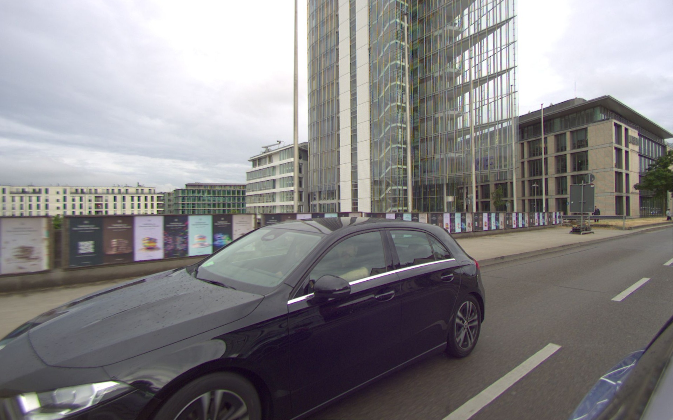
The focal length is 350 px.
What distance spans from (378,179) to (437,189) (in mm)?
11680

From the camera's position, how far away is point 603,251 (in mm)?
12261

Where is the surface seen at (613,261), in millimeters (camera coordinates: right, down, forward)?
(7931, 1515, 9796)

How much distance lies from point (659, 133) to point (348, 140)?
71.1 meters

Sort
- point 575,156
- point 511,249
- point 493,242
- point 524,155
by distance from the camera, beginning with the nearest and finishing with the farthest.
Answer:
1. point 511,249
2. point 493,242
3. point 575,156
4. point 524,155

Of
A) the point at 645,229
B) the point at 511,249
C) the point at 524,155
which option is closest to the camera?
the point at 511,249

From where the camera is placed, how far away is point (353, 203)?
72515 millimetres

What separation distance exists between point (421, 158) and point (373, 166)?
29.9ft

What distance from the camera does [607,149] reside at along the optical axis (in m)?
53.6

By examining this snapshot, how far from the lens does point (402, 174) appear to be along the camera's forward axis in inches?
2449

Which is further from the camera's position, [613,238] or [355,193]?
[355,193]

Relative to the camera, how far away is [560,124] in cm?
6437

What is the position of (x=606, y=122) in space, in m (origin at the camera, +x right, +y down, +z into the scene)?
(42.41, -12.38, 53.72)

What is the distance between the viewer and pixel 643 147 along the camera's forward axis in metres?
63.5

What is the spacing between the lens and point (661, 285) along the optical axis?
6.74 m

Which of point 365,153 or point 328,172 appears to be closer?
point 365,153

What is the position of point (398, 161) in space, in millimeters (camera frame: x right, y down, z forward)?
(11721, -7518, 61682)

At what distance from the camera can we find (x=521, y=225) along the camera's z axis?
2082 centimetres

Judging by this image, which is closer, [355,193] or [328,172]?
[355,193]

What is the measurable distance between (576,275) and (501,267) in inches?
61.4

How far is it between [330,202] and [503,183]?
38.2 m

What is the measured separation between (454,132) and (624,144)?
83.2 feet

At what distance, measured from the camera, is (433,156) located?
63.1 m
